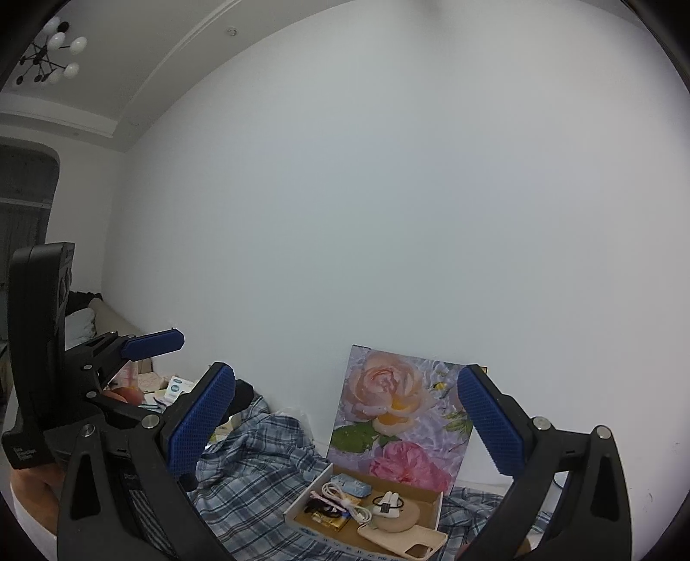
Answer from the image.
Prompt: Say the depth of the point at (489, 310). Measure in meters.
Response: 0.464 meters.

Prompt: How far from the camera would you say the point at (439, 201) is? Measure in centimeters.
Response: 52.1 centimeters.

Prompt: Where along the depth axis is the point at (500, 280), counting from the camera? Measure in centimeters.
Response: 45.7 centimeters.

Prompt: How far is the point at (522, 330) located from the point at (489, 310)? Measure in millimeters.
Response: 83 millimeters.

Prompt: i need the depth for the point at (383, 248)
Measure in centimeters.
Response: 57.4 centimeters.

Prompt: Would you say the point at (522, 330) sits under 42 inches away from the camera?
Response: Yes.

